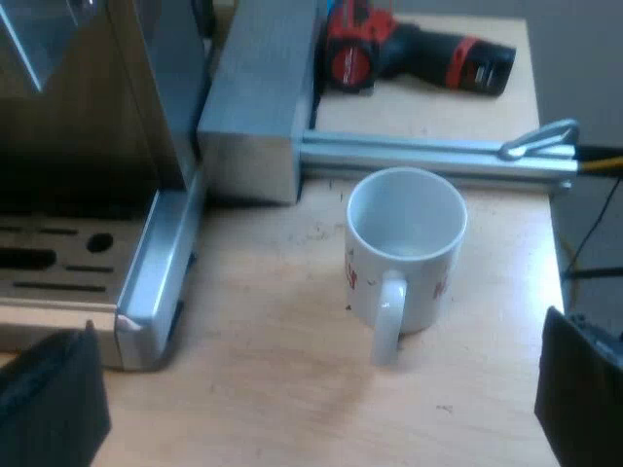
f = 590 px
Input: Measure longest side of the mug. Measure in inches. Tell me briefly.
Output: Roughly 4.9 in at its longest.
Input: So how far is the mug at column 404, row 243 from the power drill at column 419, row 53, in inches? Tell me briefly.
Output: Just about 9.8 in.
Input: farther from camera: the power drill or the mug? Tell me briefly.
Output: The power drill is deeper.
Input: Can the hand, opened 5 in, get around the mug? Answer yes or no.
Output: yes
